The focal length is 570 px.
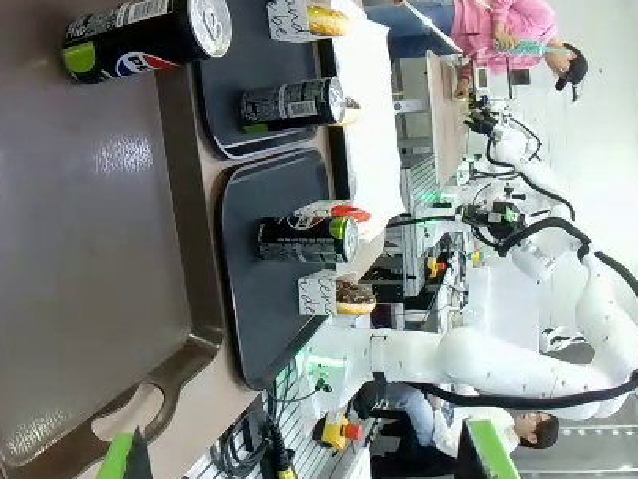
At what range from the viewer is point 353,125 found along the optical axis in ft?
3.037

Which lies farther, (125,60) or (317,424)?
(317,424)

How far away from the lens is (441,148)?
9.480ft

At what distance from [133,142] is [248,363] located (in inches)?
11.83

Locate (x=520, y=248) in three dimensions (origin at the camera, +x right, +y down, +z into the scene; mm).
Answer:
(491, 19, 1332)

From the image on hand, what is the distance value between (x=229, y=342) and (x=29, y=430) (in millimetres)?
291

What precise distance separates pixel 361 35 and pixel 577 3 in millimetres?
3769

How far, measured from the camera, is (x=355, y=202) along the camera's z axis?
93.9 cm

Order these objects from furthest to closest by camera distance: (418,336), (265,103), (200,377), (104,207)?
(418,336) > (265,103) > (200,377) > (104,207)

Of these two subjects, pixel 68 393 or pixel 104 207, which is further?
pixel 104 207

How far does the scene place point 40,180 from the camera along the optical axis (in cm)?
35.5

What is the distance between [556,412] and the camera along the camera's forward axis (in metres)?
1.044

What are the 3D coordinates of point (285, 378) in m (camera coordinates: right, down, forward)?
(-0.065, 0.283, 1.136)

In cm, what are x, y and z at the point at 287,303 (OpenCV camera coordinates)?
(-4.1, 8.4, 74.8)

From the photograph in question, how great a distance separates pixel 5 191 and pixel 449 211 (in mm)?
2864

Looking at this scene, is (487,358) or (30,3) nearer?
(30,3)

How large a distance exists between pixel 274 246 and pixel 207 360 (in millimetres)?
188

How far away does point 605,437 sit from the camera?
3.817 m

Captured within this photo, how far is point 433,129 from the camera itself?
283.6 cm

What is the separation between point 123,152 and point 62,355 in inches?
6.73

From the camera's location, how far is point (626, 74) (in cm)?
390.9

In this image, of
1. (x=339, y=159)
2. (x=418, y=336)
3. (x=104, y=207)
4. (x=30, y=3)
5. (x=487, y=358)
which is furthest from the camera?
(x=418, y=336)

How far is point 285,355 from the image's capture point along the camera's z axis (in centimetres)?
74.0
